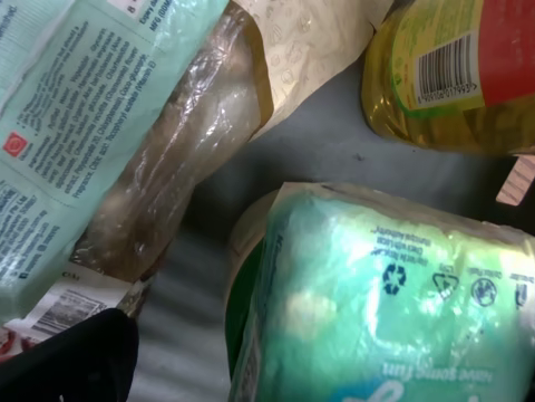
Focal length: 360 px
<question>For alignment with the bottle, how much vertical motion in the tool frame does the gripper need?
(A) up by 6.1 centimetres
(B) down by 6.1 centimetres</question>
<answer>A</answer>
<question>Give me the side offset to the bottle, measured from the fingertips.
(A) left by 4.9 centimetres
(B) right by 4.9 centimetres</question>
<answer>B</answer>
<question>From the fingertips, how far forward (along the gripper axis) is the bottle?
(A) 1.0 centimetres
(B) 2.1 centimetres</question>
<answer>B</answer>
